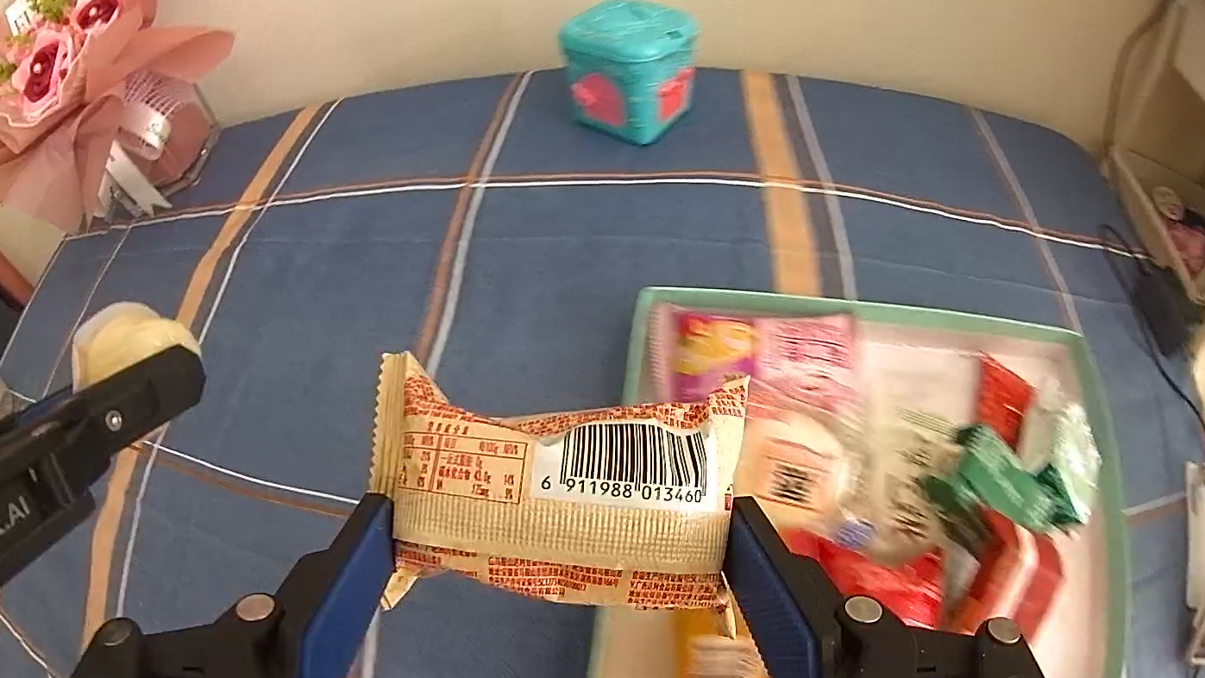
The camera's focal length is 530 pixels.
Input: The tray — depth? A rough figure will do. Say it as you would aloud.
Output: one hundred ninety-five millimetres
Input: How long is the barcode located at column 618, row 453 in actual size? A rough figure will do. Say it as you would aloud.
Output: thirty-one millimetres
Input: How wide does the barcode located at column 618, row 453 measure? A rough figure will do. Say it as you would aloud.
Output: thirteen millimetres
